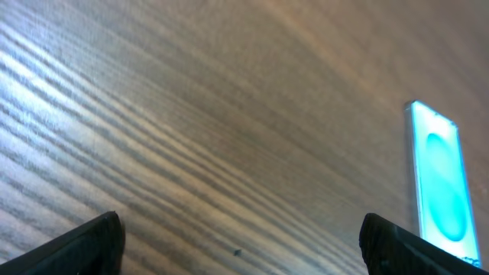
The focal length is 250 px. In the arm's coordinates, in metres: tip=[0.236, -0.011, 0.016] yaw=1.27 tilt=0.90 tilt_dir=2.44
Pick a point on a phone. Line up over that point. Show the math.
Phone: at (445, 217)
Going straight down, the gripper lands at: (213, 226)
Gap right in the image ≈ 0.197 m
Gap up in the image ≈ 0.009 m
Image right, in the arm's axes = (cos(yaw), sin(yaw)) = (cos(1.27), sin(1.27)) = (0.296, 0.955)
Image up, in the arm's axes = (-sin(yaw), cos(yaw)) = (-0.955, 0.296)
Move = gap right × image right + gap up × image up = 0.197 × (0.296, 0.955) + 0.009 × (-0.955, 0.296) = (0.050, 0.191) m
Goal = tip + move = (0.236, -0.011) + (0.050, 0.191) = (0.286, 0.180) m
Length of the move = √(0.050² + 0.191²) = 0.197 m
Lined up to begin with (within 0.02 m)? 0.197 ≥ 0.02, so no
